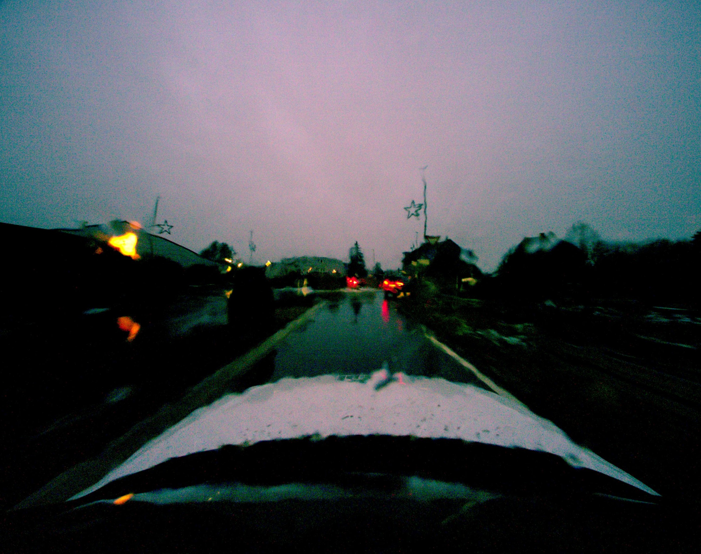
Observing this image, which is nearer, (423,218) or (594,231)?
(423,218)

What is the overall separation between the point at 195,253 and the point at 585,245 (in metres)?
45.9

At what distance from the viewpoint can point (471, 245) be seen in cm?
2961

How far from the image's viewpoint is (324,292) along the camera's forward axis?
2441 cm

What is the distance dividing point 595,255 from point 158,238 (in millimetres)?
47133

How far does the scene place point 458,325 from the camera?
7.84 metres

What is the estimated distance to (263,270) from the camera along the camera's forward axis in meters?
7.45

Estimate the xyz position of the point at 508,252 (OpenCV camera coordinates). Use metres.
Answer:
(22.07, -3.29, 37.71)

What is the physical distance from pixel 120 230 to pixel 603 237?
48152 millimetres

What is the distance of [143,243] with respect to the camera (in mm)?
34046

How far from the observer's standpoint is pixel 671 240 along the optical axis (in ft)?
119

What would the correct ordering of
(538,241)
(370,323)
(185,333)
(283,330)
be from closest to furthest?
(185,333), (283,330), (370,323), (538,241)

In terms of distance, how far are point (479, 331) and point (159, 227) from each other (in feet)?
88.2

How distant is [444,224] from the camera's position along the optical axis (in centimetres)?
1445

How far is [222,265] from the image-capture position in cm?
5035

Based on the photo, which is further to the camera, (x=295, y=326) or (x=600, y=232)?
(x=600, y=232)

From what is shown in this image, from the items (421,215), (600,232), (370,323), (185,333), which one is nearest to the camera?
(185,333)

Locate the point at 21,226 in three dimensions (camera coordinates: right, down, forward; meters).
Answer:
(-11.26, -1.63, 8.85)

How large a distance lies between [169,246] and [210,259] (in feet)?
45.0

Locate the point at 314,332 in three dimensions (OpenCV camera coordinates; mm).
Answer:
(-1148, 1564, 7286)

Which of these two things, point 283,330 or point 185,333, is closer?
point 185,333

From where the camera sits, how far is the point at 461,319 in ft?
28.1

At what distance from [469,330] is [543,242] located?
182 feet
